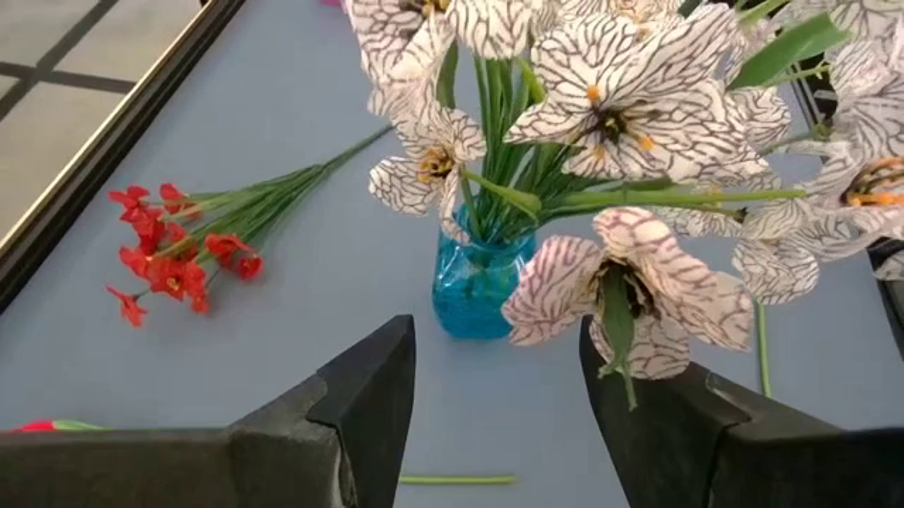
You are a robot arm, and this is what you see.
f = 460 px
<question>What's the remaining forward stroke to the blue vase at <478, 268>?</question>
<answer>171 mm</answer>
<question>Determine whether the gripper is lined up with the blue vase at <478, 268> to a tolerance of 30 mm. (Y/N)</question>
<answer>N</answer>
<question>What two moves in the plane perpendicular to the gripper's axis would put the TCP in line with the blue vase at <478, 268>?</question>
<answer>3 mm to the right, 49 mm down</answer>
